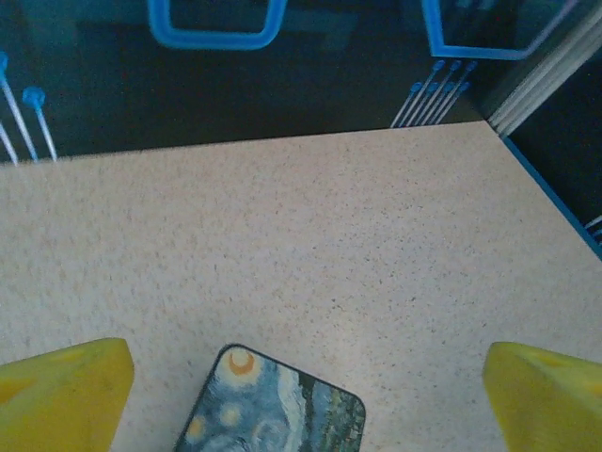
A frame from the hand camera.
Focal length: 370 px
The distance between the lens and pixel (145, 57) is 36.3 centimeters.
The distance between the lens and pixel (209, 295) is 38.4 centimeters.
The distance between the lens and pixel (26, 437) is 6.1 centimeters.
